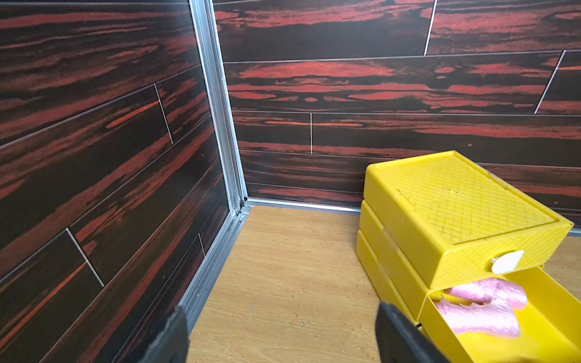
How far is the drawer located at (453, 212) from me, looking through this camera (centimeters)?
Approximately 36.0 centimeters.
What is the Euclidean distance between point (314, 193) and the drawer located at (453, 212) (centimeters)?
Approximately 39.4 centimeters.
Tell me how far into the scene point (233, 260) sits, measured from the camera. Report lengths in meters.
Approximately 0.589 meters.
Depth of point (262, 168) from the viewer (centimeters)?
Approximately 71.5 centimeters.
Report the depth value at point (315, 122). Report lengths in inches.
Approximately 23.9 inches.
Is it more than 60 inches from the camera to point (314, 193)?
Nope.
